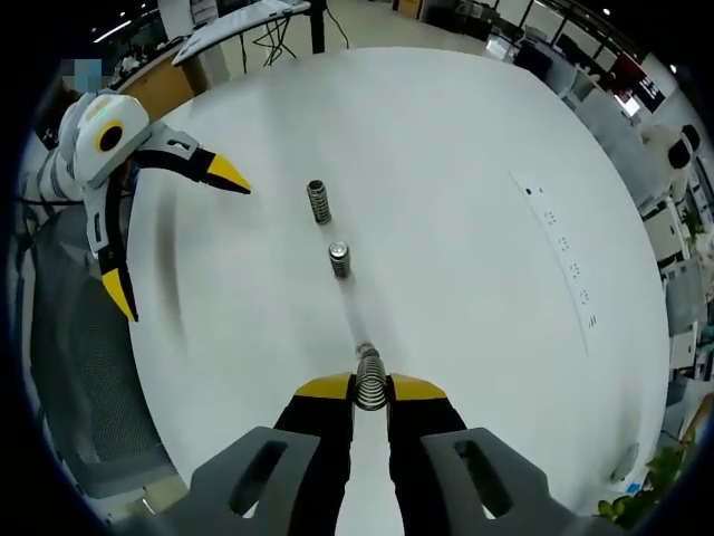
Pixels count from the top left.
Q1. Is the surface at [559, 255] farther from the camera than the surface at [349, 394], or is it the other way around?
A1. Probably the surface at [559, 255].

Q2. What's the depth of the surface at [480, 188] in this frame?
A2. Somewhere near 26.1 cm.

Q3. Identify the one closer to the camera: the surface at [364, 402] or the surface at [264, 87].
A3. The surface at [364, 402] is closer.

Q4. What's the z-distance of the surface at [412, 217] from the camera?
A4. The surface at [412, 217] sits about 24.1 cm away.

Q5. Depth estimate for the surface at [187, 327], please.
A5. About 19.0 cm.

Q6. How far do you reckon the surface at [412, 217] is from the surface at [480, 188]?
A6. Somewhere around 10.9 cm.

